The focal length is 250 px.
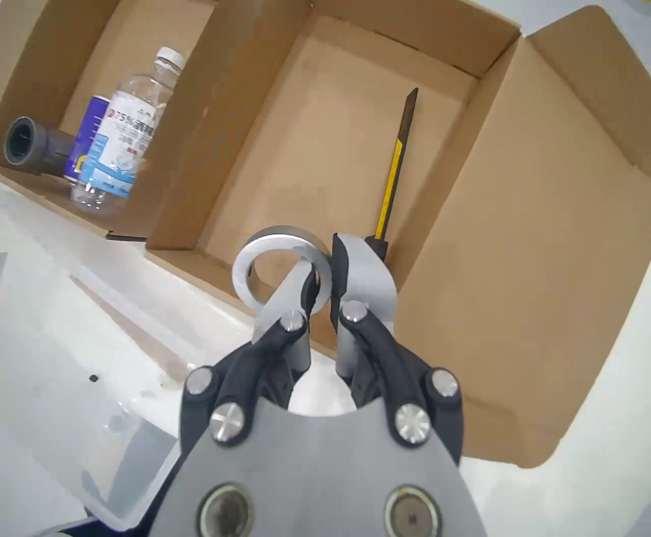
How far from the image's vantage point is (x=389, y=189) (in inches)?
9.48

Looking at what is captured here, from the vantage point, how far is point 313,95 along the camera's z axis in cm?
25.9

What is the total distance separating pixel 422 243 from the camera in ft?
0.633

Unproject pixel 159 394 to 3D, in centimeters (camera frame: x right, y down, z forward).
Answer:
(-19.6, 16.2, 27.7)

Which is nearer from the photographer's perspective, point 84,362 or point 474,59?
point 474,59

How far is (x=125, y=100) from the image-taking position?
21.0 centimetres

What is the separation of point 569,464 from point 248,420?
16.07 inches

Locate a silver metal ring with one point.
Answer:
[254,264]

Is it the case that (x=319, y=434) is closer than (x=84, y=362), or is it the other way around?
(x=319, y=434)

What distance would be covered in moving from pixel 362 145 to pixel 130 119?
0.224m

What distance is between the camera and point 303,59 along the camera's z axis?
0.259 metres

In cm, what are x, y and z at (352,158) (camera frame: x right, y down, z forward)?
(2.9, -10.5, 25.8)

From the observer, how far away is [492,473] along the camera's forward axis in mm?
253

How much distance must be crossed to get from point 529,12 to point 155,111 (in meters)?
0.397

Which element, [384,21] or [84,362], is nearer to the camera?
[384,21]

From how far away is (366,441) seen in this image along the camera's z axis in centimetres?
5.4

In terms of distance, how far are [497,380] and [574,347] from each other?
109mm

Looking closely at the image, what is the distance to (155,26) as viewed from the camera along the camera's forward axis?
270 mm
